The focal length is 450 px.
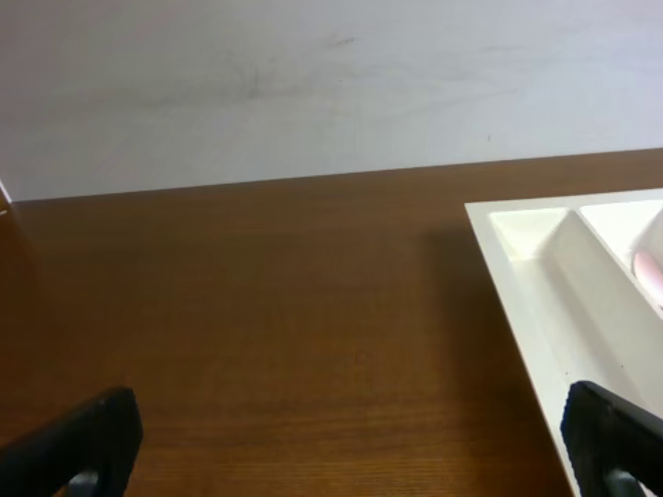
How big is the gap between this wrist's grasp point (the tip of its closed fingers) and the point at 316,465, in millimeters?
195

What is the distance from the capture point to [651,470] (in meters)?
0.066

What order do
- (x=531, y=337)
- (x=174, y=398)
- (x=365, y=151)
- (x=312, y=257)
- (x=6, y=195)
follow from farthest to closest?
1. (x=6, y=195)
2. (x=365, y=151)
3. (x=312, y=257)
4. (x=174, y=398)
5. (x=531, y=337)

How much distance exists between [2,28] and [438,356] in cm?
63.4

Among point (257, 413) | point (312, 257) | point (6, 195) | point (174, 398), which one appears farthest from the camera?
point (6, 195)

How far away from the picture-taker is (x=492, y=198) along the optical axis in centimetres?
51.0

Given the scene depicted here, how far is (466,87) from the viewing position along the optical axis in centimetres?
55.0

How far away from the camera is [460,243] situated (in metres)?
0.440

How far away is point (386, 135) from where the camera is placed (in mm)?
590

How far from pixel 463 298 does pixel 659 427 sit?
31.0 centimetres

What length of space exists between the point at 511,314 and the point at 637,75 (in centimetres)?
43.5

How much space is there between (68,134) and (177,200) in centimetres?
17.5

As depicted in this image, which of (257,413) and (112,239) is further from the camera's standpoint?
(112,239)

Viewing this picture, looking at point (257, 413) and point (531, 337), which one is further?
point (257, 413)

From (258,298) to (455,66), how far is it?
36.7 cm

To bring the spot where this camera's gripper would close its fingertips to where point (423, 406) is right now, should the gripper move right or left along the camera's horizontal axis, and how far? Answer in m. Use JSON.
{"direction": "right", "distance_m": 0.056}

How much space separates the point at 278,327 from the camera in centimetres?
37.3

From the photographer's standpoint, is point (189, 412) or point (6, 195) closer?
point (189, 412)

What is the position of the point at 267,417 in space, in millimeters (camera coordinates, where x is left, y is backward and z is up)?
(42, -299, -112)

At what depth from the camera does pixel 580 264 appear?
0.362m

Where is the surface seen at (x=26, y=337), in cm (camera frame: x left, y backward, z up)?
(26.7, -40.5, -7.8)

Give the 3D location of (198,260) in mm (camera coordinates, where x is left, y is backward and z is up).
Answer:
(139, -478, -12)

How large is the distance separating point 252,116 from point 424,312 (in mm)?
364

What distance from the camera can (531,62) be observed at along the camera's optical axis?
528 mm

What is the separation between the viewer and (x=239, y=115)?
0.589 meters

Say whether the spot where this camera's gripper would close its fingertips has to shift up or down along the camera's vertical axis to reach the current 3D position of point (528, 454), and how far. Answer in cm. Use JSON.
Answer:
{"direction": "down", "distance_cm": 8.5}

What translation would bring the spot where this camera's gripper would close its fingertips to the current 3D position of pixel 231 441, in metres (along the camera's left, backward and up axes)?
(0.068, -0.192, -0.088)
